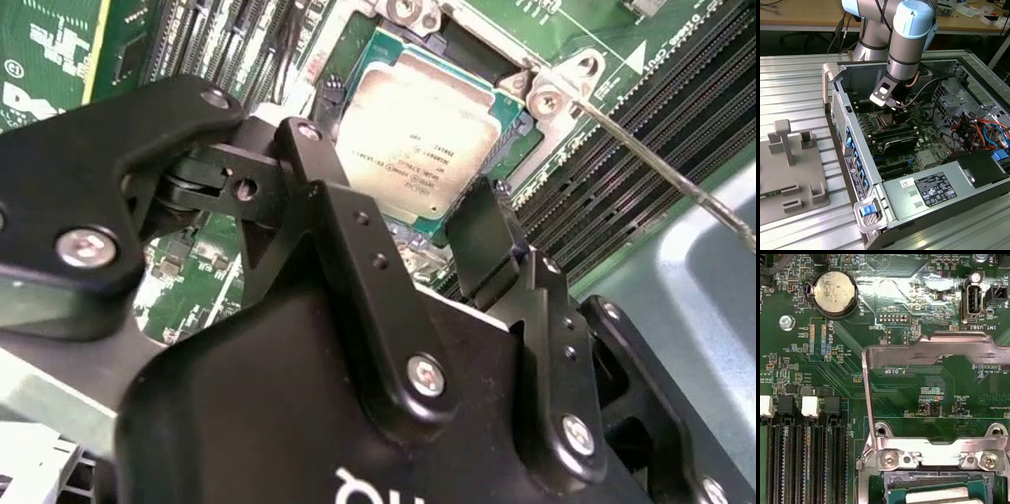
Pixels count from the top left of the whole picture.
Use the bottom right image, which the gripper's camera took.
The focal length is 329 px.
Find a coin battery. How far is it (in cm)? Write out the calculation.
Pixel: (835, 292)
Edge pixels: (819, 274), (849, 313)
Span in pixels = sqrt((849 - 819)^2 + (313 - 274)^2) = 49 px
Physical span ≈ 2.4 cm
Distance = focal length * physical span / span in pixels = 329 * 2.4 / 49 = 16.1 cm
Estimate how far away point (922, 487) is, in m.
0.151
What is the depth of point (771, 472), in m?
0.153
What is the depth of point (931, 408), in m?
0.158
